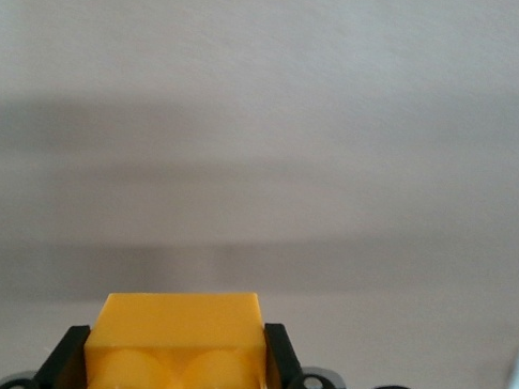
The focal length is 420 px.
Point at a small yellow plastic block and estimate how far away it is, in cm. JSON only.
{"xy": [171, 357], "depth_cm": 13.8}
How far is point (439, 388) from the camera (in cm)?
29.5
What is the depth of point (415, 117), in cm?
24.4
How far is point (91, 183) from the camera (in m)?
0.245
